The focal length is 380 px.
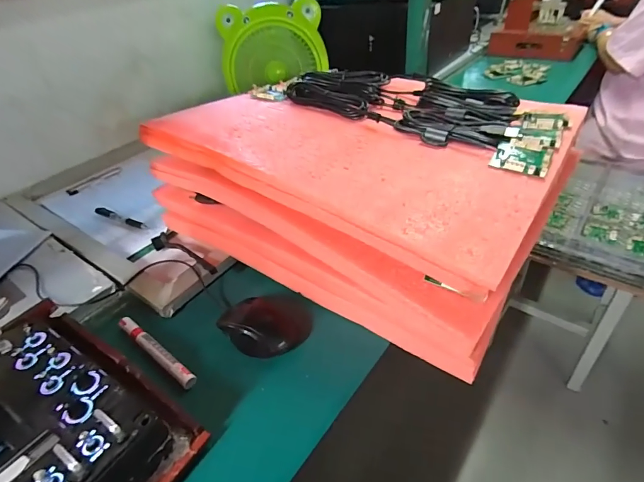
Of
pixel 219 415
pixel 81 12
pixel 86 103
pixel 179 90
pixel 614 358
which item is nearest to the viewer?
pixel 219 415

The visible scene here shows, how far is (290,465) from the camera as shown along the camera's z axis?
1.129ft

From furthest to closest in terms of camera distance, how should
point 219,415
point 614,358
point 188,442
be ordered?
point 614,358 > point 219,415 > point 188,442

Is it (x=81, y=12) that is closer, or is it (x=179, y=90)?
(x=81, y=12)

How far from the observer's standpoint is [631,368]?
1.088 metres

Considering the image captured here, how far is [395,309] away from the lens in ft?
1.250

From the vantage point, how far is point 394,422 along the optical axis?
0.972 meters

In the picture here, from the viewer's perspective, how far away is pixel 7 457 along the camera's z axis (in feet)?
0.966

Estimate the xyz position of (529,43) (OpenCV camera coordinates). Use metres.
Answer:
(0.667, -0.636, 1.224)

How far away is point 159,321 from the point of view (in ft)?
1.572

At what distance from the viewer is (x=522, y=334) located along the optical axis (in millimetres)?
1240

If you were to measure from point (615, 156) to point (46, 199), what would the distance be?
1.495 meters

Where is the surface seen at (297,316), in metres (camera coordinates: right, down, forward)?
(-0.029, 0.091, 0.458)

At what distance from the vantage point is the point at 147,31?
82.9cm

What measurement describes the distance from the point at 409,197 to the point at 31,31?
74.9cm

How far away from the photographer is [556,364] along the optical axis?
1.159 metres

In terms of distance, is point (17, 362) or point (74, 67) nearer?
point (17, 362)

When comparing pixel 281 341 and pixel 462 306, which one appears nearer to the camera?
pixel 462 306

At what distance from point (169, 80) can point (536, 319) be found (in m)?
1.265

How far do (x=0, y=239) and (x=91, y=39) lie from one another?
16.85 inches

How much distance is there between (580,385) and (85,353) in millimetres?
1243

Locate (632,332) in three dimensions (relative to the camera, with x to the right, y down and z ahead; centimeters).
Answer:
(89.9, 26.6, 110.1)

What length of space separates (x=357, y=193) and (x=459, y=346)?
0.177 metres
